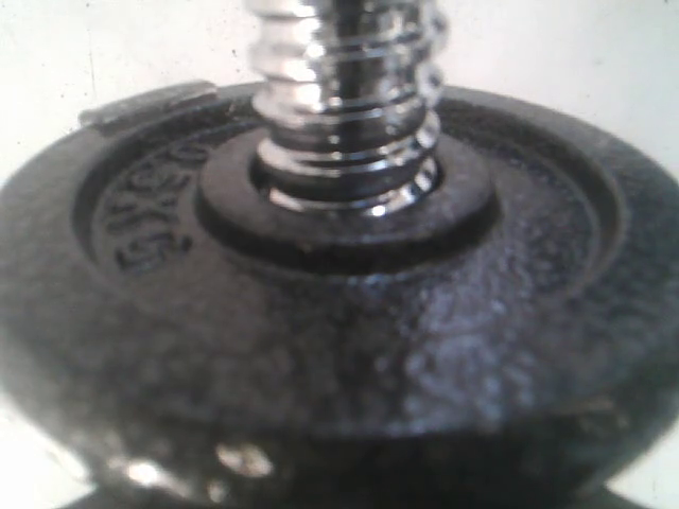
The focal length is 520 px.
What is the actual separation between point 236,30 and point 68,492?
7.40 inches

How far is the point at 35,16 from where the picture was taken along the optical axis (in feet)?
0.596

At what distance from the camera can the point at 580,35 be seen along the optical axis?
17.6 centimetres

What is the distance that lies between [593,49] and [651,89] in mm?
24

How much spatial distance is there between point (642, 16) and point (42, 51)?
0.204 m

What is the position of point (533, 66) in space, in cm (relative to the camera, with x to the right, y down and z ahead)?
(6.6, -5.6, 17.8)

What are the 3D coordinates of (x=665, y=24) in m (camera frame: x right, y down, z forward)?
(0.109, -0.068, 0.175)

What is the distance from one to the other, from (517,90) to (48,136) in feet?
0.540

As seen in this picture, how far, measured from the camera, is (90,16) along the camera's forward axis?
180 mm

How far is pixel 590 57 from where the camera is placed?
0.177 metres

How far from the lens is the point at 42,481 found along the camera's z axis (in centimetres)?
20.8

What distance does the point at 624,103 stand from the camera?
0.586 ft

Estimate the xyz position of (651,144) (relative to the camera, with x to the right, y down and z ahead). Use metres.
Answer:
(0.107, -0.029, 0.180)

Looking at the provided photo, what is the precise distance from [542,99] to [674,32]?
0.155 feet

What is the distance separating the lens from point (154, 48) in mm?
180

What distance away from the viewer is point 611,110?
0.179m

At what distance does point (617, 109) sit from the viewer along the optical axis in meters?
0.179
